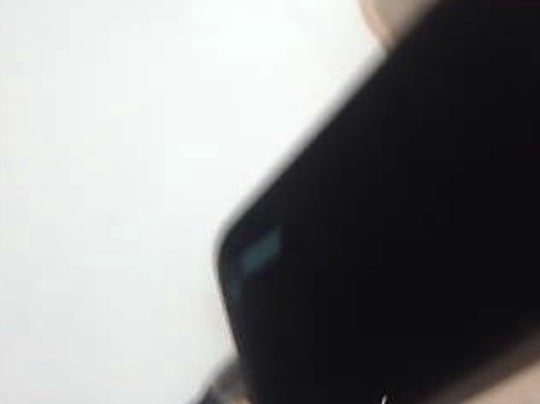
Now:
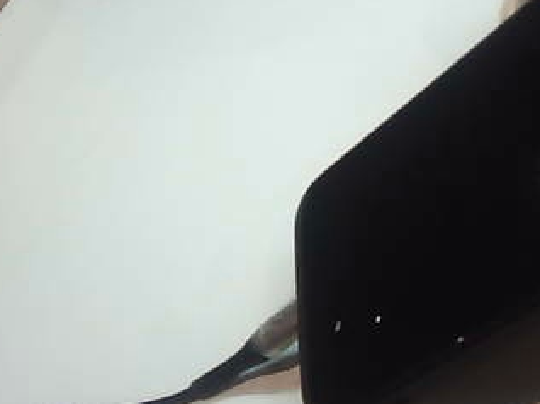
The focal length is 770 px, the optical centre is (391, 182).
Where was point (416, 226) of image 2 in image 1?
[324, 304]
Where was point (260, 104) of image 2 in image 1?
[148, 112]
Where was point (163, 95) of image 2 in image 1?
[48, 107]
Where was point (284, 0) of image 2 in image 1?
out of view
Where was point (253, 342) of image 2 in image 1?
[211, 389]
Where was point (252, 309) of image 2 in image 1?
[201, 342]
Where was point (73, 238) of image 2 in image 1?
[13, 281]
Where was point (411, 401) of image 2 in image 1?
out of view
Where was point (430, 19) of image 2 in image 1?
out of view
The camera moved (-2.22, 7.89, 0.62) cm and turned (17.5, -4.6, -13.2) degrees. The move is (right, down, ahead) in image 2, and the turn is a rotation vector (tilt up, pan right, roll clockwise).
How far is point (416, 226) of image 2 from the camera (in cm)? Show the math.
Same point in image 1: (324, 304)
Lens distortion: small
With the camera's turn undone = (324, 304) rotated by (-17.5, 4.6, 13.2) degrees = (325, 548)
Disparity in y = 548 - 226 = 322 px
Pixels from centre = 548 - 182 = 366 px
Depth = (focal length · move down - pixels from centre · move ahead) / disparity = (770 · 7.89 - 366 · 0.62) / 322 = (6075.3 - 226.92) / 322 = 5848.38 / 322 = 18.2 cm
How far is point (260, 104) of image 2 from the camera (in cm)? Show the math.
Same point in image 1: (148, 112)
Lens distortion: small
With the camera's turn undone = (148, 112) rotated by (-17.5, 4.6, 13.2) degrees = (208, 300)
Disparity in y = 300 - 104 = 196 px
Pixels from centre = 300 - 182 = 118 px
Depth = (focal length · move down - pixels from centre · move ahead) / disparity = (770 · 7.89 - 118 · 0.62) / 196 = (6075.3 - 73.16) / 196 = 6002.14 / 196 = 30.6 cm
